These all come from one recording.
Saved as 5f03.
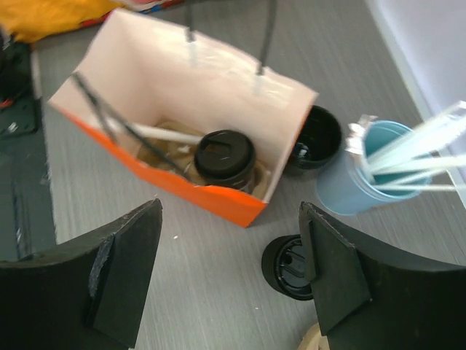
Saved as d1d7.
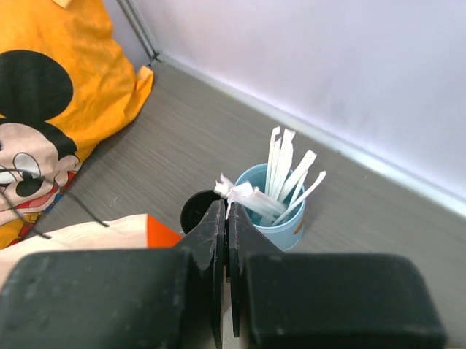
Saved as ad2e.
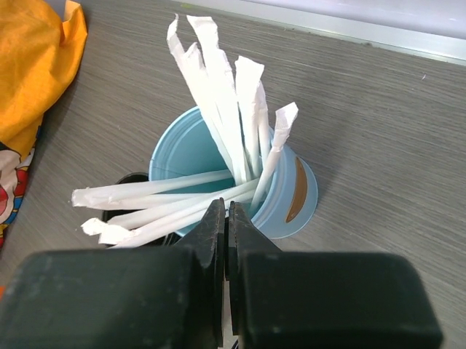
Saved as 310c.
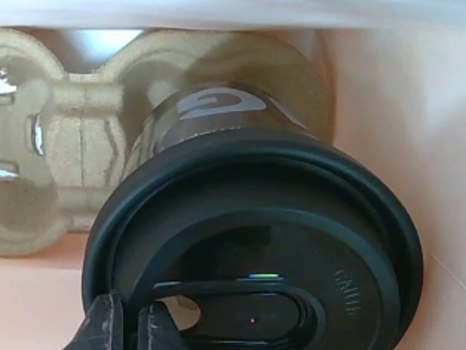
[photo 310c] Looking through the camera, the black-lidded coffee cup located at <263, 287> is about 138 mm away.
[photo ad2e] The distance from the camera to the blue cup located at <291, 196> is 220 mm.
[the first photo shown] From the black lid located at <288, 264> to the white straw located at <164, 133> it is 255 mm.
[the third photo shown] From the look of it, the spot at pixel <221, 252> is 84 mm from the camera.
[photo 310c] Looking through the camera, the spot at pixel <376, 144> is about 230 mm away.
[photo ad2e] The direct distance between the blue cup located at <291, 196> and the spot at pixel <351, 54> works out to 215 mm.
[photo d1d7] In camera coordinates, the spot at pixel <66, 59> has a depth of 574 mm.
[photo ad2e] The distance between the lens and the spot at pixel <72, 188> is 503 mm.
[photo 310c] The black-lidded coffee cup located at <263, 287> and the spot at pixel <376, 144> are 110 mm apart.
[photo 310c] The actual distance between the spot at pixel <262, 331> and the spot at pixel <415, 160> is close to 88 mm.
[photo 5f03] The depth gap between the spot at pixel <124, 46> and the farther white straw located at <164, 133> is 95 mm.
